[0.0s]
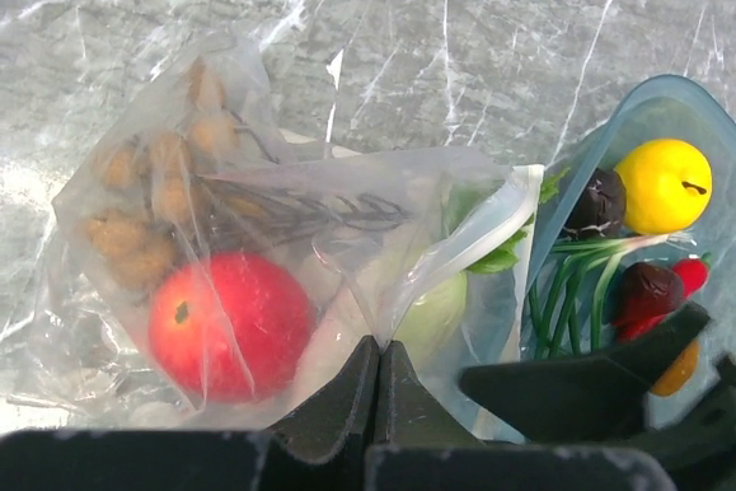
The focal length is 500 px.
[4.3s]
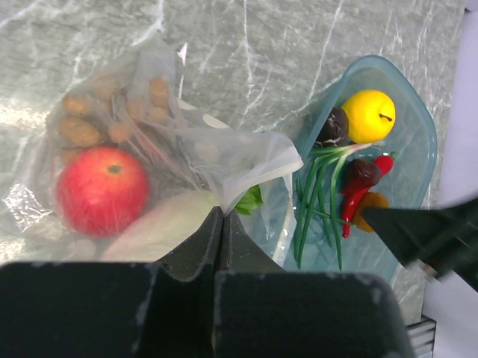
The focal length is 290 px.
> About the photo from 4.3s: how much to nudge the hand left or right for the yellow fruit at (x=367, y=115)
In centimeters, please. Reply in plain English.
Relative to the jaws, the side-to-side position of the yellow fruit at (x=367, y=115) is 18.8 cm to the right.
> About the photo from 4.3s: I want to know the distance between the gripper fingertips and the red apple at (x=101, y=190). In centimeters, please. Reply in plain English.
The distance separating the red apple at (x=101, y=190) from the fingertips is 13.9 cm.
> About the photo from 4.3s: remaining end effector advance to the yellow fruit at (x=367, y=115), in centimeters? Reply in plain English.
Along the tool axis, the yellow fruit at (x=367, y=115) sits beyond the tool tip by 25.7 cm.
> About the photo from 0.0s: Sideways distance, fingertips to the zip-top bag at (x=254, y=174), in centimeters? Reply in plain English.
The lateral offset of the zip-top bag at (x=254, y=174) from the gripper fingertips is 9.0 cm to the left.
